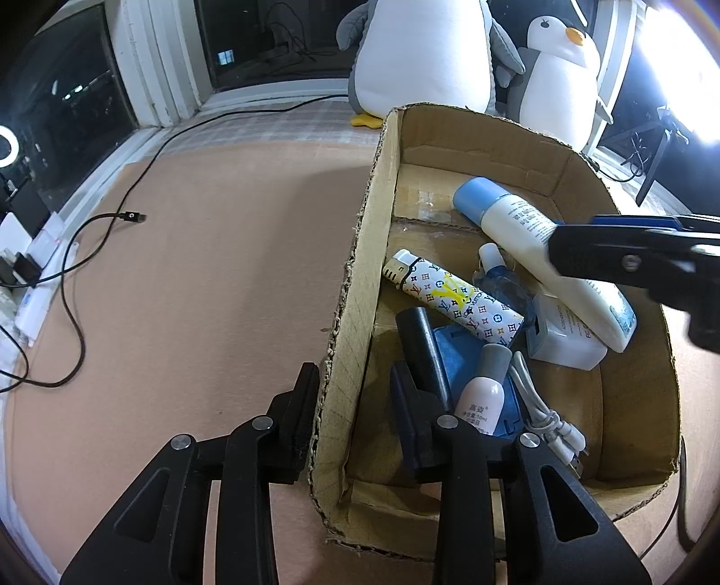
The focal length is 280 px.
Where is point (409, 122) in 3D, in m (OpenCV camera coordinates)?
(0.046, -0.148, 0.194)

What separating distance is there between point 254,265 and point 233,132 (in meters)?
0.250

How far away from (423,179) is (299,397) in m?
0.195

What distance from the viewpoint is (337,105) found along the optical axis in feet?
1.060

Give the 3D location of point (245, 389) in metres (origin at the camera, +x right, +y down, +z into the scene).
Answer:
(-0.058, 0.047, 0.134)

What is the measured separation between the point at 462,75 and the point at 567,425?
310mm

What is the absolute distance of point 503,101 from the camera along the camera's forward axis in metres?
0.290

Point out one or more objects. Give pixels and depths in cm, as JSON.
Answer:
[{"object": "blue cap", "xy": [480, 199], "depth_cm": 15.5}, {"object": "black cylinder", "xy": [425, 351], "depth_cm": 12.1}, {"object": "cardboard box", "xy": [360, 252], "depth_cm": 10.4}, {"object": "patterned lighter", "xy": [450, 297], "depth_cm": 13.4}, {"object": "pink mat", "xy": [203, 270], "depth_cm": 17.4}, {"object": "small pink bottle", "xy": [482, 392], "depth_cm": 10.2}]

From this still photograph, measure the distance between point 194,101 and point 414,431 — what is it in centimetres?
56.4

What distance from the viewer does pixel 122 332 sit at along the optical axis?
5.90 inches

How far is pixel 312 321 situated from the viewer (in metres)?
0.154

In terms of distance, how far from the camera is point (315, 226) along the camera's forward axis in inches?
7.52

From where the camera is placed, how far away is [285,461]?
2.58 inches

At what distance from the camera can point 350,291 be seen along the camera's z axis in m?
0.092

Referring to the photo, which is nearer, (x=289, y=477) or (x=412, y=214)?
(x=289, y=477)

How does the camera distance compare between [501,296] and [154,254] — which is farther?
[154,254]

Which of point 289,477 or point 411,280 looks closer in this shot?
point 289,477

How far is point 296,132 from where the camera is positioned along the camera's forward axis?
0.919 ft
